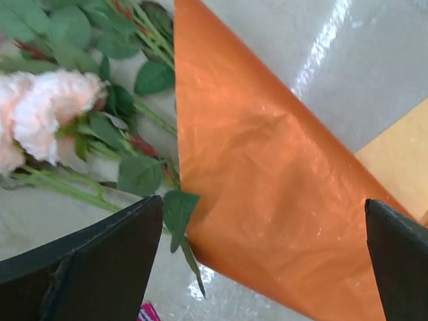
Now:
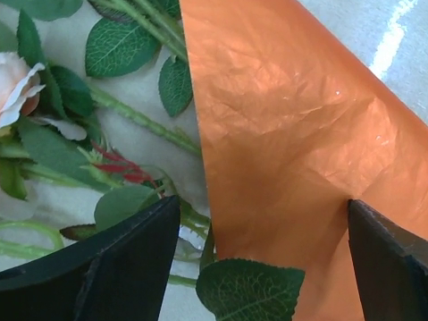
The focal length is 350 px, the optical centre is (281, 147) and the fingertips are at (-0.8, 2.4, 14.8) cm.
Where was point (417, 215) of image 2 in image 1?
[319, 197]
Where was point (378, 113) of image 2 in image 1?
[291, 123]
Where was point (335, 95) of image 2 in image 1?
[262, 109]
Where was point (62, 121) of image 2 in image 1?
[115, 116]
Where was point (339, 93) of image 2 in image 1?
[264, 108]
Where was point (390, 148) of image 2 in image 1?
[298, 147]
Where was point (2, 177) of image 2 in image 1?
[76, 145]
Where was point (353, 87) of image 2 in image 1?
[275, 105]
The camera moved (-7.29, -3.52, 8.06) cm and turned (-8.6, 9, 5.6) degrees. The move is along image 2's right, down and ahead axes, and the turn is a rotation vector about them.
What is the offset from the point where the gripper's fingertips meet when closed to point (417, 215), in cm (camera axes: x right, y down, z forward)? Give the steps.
Same point in image 1: (319, 197)
Lens distortion: small
Without the rotation = (319, 197) rotated by (8.6, -9, -5.6) degrees = (266, 143)
Disparity in x = 266 - 417 = -151 px
Pixels from centre = 266 - 281 = -15 px
Depth = (focal length × move right - pixels from centre × move ahead) / disparity = (350 × (-7.29) - (-15) × 8.06) / (-151) = (-2551.5 - (-120.9)) / (-151) = -2430.6 / (-151) = 16.1 cm
Right of the camera = (x - centre x) × depth / focal length = (417 - 281) × 16.1 / 350 = 6.3 cm
Down from the camera = (y - centre y) × depth / focal length = (215 - 147) × 16.1 / 350 = 3.1 cm
From the fingertips = (right, down, depth) - fingertips = (6.3, 3.1, 16.1) - (-0.8, 2.4, 14.8) = (7.1, 0.7, 1.3) cm
Between the fingers? no
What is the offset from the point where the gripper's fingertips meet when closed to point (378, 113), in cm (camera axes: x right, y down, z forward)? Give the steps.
Same point in image 1: (291, 123)
Lens distortion: small
Without the rotation = (291, 123) rotated by (8.6, -9, -5.6) degrees = (230, 71)
Disparity in x = 230 - 378 = -148 px
Pixels from centre = 230 - 281 = -51 px
Depth = (focal length × move right - pixels from centre × move ahead) / disparity = (350 × (-7.29) - (-51) × 8.06) / (-148) = (-2551.5 - (-411.06)) / (-148) = -2140.44 / (-148) = 14.5 cm
Right of the camera = (x - centre x) × depth / focal length = (378 - 281) × 14.5 / 350 = 4.0 cm
Down from the camera = (y - centre y) × depth / focal length = (113 - 147) × 14.5 / 350 = -1.4 cm
From the fingertips = (right, down, depth) - fingertips = (4.0, -1.4, 14.5) - (-0.8, 2.4, 14.8) = (4.8, -3.8, -0.3) cm
Between the fingers? no
